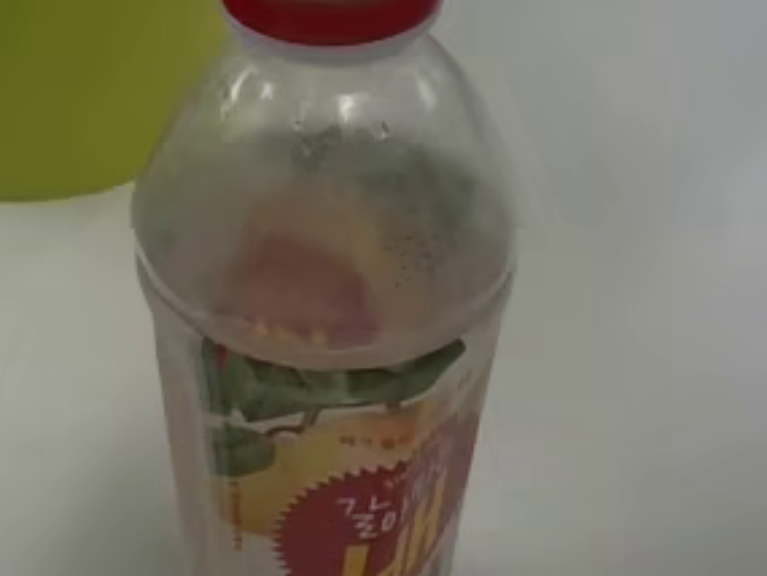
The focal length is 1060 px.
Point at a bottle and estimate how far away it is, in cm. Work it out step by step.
Location: (326, 259)
Edge pixels: (144, 285), (512, 230)
Size in pixels = √((512 - 144)² + (285 - 230)²) = 372 px
Actual size ≈ 6.1 cm
Depth = focal length · actual size / size in pixels = 1060 · 6.1 / 372 = 17.4 cm
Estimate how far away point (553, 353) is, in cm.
36.0
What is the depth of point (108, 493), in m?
0.327
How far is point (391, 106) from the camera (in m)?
0.153
